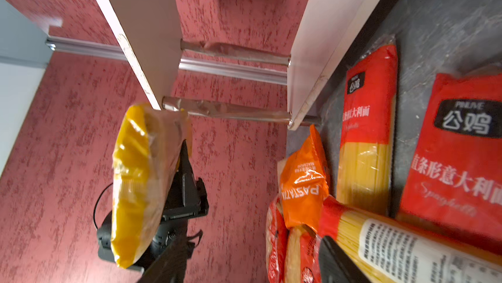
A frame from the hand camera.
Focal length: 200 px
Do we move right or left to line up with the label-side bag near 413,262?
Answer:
Right.
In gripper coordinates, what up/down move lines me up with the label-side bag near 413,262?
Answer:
Down by 46 millimeters.
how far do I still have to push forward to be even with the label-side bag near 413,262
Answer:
About 21 millimeters.
